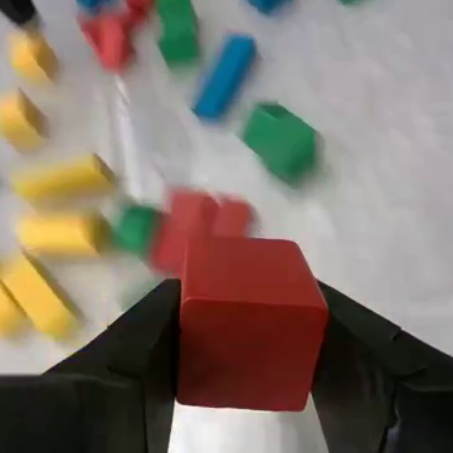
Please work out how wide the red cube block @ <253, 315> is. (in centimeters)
3.0 cm
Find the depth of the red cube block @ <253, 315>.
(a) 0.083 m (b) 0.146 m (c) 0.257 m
(a)
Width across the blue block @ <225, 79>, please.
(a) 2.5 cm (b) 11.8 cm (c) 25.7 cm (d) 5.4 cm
(a)
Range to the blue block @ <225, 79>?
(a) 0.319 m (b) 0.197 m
(a)
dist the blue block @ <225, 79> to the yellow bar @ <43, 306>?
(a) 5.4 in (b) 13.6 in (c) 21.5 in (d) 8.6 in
(d)
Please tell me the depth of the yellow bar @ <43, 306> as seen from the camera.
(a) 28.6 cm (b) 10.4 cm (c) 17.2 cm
(a)
